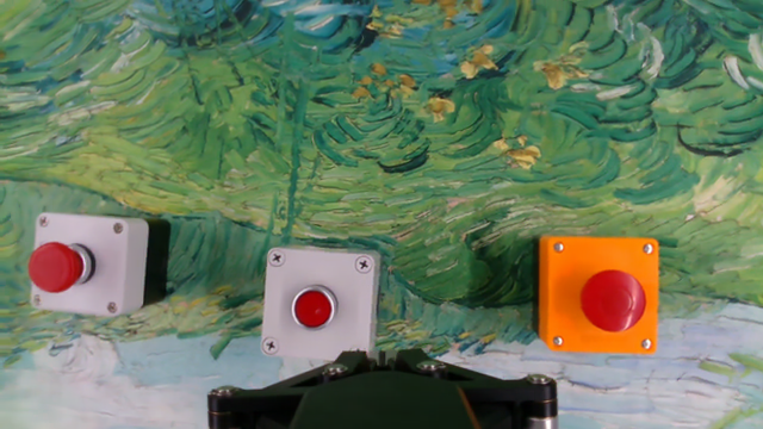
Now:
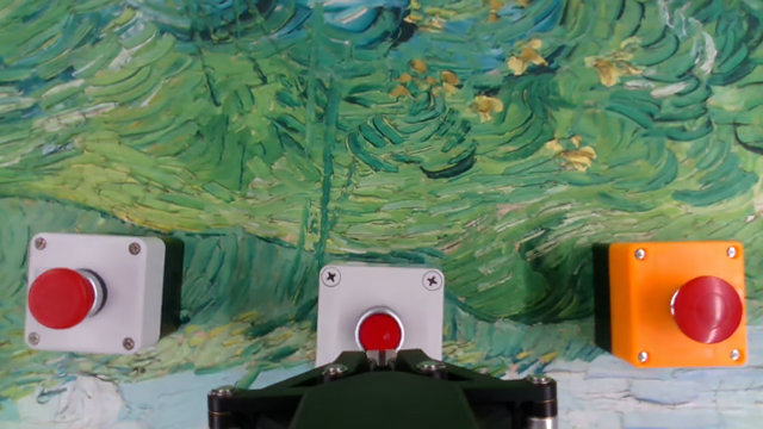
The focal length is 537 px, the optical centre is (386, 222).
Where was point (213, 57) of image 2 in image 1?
[198, 61]
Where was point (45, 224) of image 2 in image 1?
[57, 205]
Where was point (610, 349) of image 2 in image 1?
[538, 333]
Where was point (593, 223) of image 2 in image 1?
[534, 217]
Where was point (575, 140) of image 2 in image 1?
[521, 139]
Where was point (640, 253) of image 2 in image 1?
[559, 246]
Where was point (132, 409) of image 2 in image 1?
[125, 365]
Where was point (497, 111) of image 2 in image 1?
[449, 112]
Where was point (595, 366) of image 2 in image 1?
[531, 349]
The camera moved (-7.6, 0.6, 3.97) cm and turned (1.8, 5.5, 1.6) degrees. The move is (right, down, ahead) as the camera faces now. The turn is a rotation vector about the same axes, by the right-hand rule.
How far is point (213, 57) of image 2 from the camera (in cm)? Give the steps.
Match in image 1: (198, 61)
Lens distortion: small
Corrected for the turn = (198, 61) rotated by (-1.8, -5.5, -1.6) degrees = (136, 79)
Parallax in x = 136 - 213 = -77 px
Pixels from centre = 136 - 386 = -250 px
Depth = (focal length · move right - pixels from centre · move ahead) / parallax = (537 · (-7.6) - (-250) · 3.97) / (-77) = (-4081.2 - (-992.5)) / (-77) = -3088.7 / (-77) = 40.1 cm
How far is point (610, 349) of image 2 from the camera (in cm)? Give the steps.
Match in image 1: (538, 333)
Lens distortion: small
Corrected for the turn = (538, 333) rotated by (-1.8, -5.5, -1.6) degrees = (488, 344)
Parallax in x = 488 - 610 = -122 px
Pixels from centre = 488 - 386 = 102 px
Depth = (focal length · move right - pixels from centre · move ahead) / parallax = (537 · (-7.6) - 102 · 3.97) / (-122) = (-4081.2 - 404.94) / (-122) = -4486.14 / (-122) = 36.8 cm
